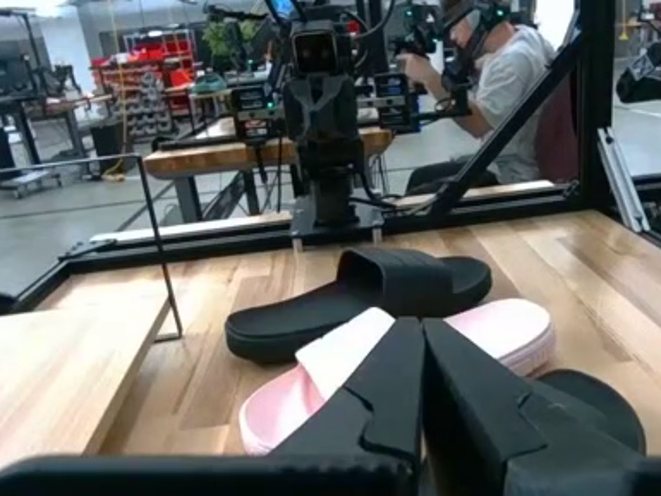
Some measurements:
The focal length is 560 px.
**Find the depth of the surface at (612, 50). (Unit: cm) Leave out the unit.**
69.5

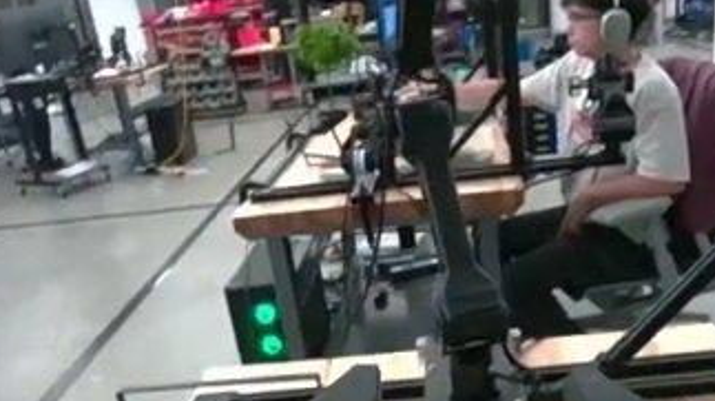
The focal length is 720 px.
**Find the depth of the seated person @ (660, 125). (Unit: cm) Leave out the unit.**
206.9

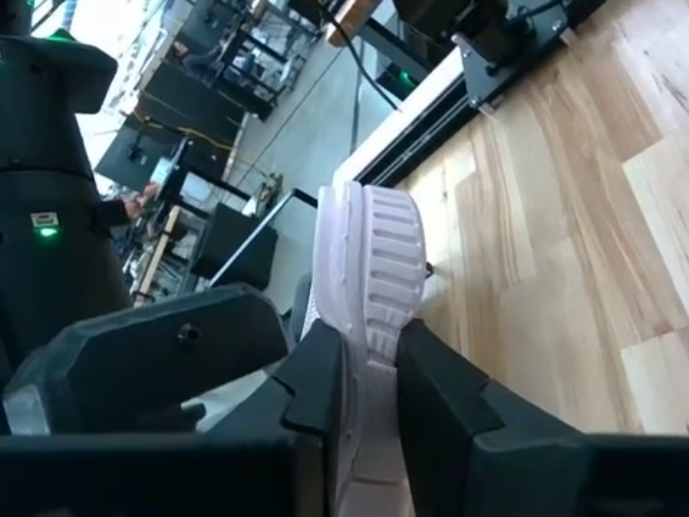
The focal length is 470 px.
**Find the depth of the sole @ (371, 273). (Unit: cm) Leave out the unit.**
10.5

